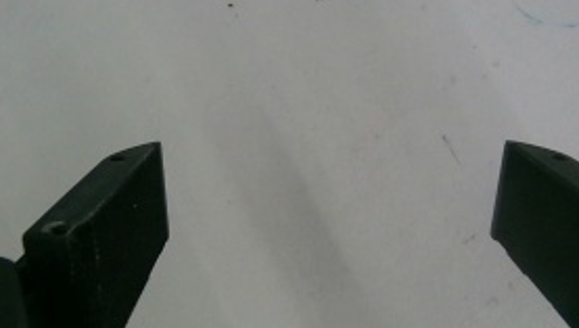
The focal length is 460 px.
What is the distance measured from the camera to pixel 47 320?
0.069 m

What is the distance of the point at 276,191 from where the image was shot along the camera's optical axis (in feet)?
0.652

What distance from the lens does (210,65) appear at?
202 millimetres

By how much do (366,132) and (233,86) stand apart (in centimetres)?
6.3

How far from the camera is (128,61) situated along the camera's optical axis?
7.93 inches

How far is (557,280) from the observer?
85mm

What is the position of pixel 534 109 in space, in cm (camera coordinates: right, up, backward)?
(11.0, 2.5, -20.4)

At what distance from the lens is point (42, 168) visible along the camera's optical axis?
19.7 centimetres

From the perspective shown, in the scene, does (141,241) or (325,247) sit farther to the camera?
(325,247)

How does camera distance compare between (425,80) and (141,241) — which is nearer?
(141,241)

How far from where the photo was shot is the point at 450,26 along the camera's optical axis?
206mm

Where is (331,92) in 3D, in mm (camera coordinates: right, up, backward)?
(19, 32, -203)

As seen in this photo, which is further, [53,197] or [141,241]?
[53,197]

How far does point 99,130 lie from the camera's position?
0.199 meters

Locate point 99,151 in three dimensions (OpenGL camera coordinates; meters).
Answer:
(-0.083, 0.006, -0.198)

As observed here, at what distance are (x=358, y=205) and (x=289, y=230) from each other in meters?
0.032

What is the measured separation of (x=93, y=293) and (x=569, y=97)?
21.3 centimetres

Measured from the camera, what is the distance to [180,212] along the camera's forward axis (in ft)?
0.647

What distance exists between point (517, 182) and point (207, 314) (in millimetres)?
142

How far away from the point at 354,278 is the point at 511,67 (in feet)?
0.389

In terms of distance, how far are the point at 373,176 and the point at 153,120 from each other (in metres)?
0.100
